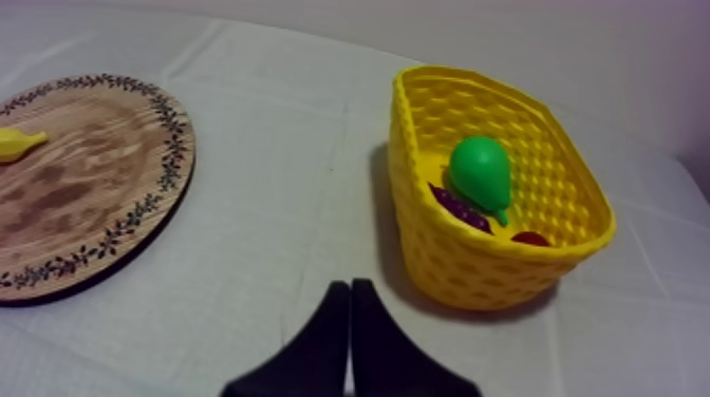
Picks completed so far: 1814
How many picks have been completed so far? 1814 picks
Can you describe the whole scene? A yellow woven-look basket holding a green pear-shaped item, something dark purple and something red sits on a table with a pale cloth. To the left is a round wooden board with a leafy border and a yellow item on it. The dark tips of a gripper show at the bottom of the view.
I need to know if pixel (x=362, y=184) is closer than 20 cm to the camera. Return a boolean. False
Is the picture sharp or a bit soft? A bit soft and blurry
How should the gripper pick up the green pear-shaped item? Close gently around its rounded body from above, keeping clear of the walls around it.
